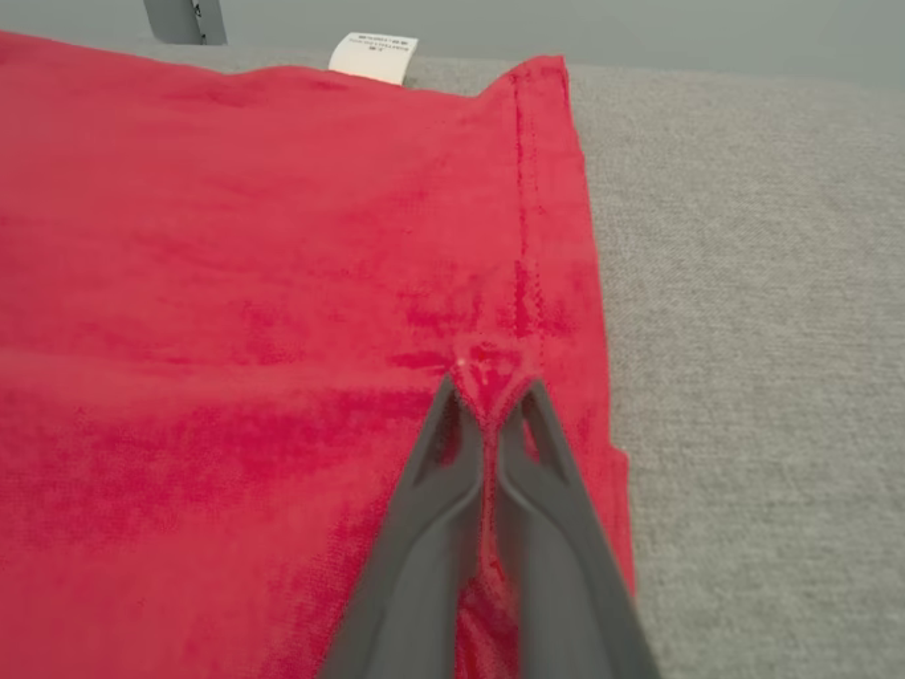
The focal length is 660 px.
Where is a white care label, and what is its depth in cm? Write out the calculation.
Location: (372, 57)
Edges: (336, 47), (408, 61)
Apparent size = sqrt((408 - 336)**2 + (61 - 47)**2) = 73 px
Physical size ~ 2.7 cm
Distance = focal length * physical size / apparent size = 660 * 2.7 / 73 = 24.4 cm
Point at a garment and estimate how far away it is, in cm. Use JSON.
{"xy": [107, 279], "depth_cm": 12.8}
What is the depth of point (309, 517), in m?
0.095
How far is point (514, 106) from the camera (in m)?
0.201
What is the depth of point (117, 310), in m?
0.122
